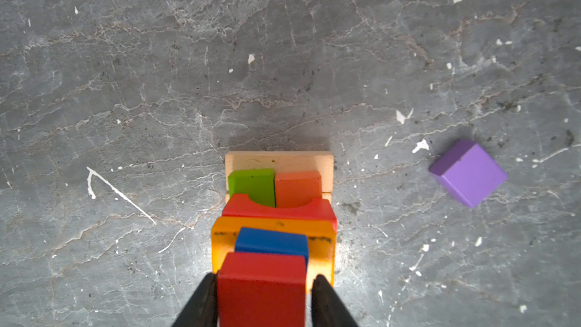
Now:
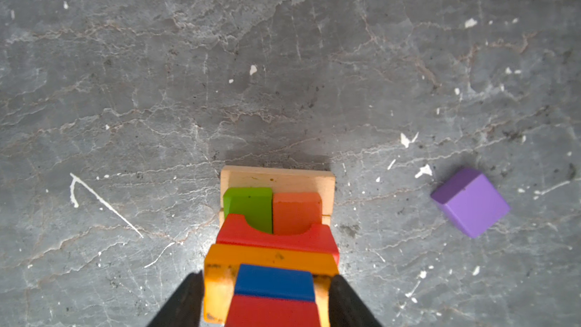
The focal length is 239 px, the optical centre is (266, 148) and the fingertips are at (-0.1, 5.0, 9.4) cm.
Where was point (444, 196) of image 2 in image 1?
[440, 168]
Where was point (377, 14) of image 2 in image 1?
out of view
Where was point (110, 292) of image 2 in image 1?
[128, 278]
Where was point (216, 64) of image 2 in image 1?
[216, 55]
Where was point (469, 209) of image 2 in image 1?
[466, 179]
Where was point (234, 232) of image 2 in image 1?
[239, 207]
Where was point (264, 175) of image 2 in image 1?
[265, 157]
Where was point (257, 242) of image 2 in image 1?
[259, 214]
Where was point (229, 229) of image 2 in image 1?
[234, 205]
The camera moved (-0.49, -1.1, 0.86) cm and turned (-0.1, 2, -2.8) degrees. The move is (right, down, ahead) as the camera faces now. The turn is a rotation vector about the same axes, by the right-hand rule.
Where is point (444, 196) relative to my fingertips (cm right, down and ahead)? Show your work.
In image 1: (440, 168)
Lens distortion: small, but non-square pixels can throw off triangulation
Depth ≈ 15.5 cm
Right of the camera ≈ 11.6 cm
Down from the camera ≈ 2.9 cm
From the fingertips = (right, down, depth) - fingertips = (11.6, 2.9, 15.5) - (-0.1, 5.0, 9.4) = (11.7, -2.1, 6.1) cm
Would the fingertips close on that exact spot? no
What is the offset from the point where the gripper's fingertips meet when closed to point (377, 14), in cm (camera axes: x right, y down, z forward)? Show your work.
In image 1: out of view, so can't triangulate
Depth ≈ 15.0 cm
Right of the camera ≈ 7.0 cm
Down from the camera ≈ -7.9 cm
From the fingertips = (right, down, depth) - fingertips = (7.0, -7.9, 15.0) - (-0.1, 5.0, 9.4) = (7.1, -12.9, 5.6) cm
Would the fingertips close on that exact spot? no
